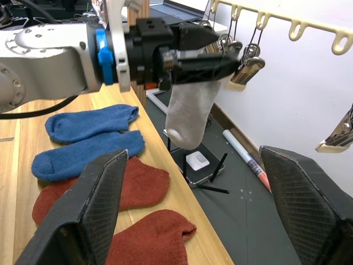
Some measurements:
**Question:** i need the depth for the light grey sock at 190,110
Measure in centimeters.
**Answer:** 27.2

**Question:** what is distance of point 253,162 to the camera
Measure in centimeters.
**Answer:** 118.1

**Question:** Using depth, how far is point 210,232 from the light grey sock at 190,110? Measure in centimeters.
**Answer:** 16.9

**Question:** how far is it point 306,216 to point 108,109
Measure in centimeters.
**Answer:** 44.6

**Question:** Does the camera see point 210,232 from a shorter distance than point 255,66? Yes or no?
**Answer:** no

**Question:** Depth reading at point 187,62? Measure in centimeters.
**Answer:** 19.6

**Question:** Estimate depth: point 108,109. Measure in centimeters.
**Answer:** 46.5

